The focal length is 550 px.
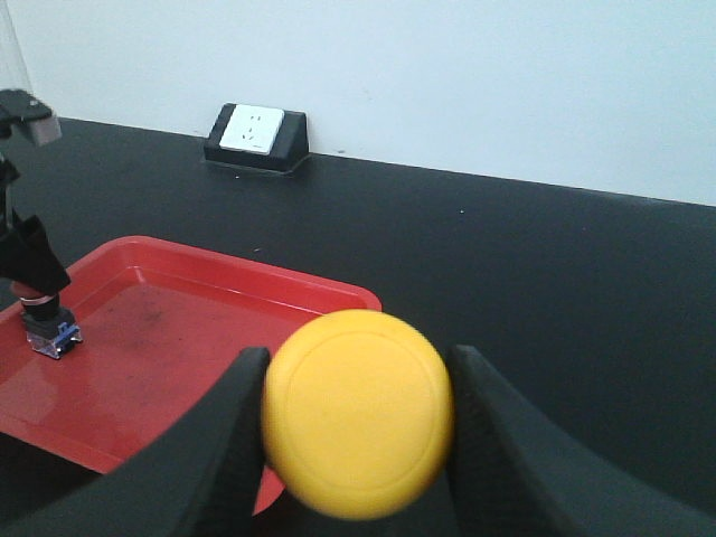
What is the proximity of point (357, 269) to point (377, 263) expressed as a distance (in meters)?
0.027

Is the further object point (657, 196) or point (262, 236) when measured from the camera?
point (657, 196)

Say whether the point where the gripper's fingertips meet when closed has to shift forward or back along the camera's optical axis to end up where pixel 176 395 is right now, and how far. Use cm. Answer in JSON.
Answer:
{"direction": "forward", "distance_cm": 35.4}

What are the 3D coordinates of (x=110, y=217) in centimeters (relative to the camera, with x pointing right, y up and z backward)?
(-32.9, 4.5, -74.8)

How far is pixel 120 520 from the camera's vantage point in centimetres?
6.6

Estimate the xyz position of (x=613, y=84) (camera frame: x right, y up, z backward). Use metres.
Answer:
(0.343, 0.223, -0.742)

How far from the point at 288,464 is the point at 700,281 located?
0.681 m

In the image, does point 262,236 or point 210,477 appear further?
point 262,236

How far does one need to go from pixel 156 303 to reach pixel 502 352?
1.163 feet

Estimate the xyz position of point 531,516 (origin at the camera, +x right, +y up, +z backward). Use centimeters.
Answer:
(2.0, -3.0, -6.2)

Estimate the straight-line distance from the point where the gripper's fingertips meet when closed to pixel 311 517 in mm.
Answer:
312

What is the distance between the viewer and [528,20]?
0.734m

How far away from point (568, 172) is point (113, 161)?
713mm

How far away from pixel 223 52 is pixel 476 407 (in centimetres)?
90.9

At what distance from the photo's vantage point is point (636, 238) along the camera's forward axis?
0.703m

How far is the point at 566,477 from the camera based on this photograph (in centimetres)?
7.2

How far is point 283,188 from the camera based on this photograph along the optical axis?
0.823 metres

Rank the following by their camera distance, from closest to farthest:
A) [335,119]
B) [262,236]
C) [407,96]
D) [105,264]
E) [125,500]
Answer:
[125,500], [105,264], [262,236], [407,96], [335,119]

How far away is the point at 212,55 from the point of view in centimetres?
91.0

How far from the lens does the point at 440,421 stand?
0.321ft

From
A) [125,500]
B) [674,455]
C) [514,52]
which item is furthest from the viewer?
[514,52]

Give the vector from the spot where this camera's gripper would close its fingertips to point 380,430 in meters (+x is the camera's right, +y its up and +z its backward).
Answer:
(0.004, 0.003, 0.036)

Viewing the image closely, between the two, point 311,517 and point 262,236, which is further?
point 262,236

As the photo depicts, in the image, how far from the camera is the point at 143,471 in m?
0.074

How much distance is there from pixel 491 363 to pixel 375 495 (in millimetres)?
444

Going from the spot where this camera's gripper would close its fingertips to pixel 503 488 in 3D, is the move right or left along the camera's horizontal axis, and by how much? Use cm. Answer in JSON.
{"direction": "right", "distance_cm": 1.9}

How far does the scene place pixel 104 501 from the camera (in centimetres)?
6.9
